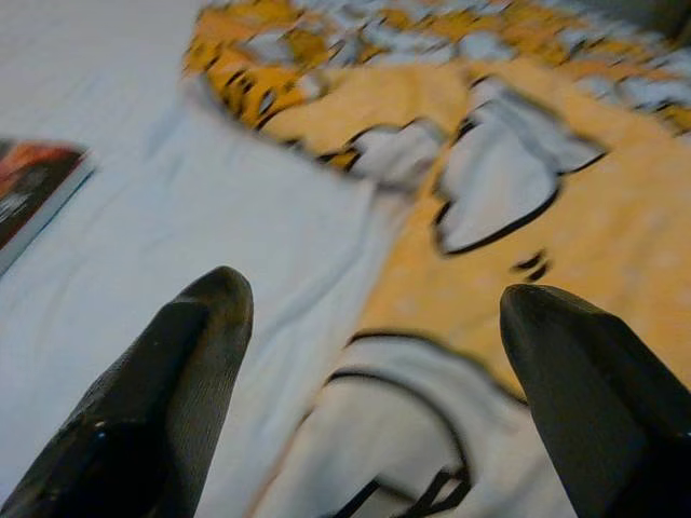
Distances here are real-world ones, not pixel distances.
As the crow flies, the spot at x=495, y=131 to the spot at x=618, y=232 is 11cm.
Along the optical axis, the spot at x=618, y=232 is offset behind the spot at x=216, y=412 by 18cm.
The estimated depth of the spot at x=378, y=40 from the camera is 62cm.
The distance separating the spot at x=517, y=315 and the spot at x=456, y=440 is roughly 13cm.
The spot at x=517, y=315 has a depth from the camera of 10cm.
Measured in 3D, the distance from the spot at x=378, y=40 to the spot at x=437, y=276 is 48cm.
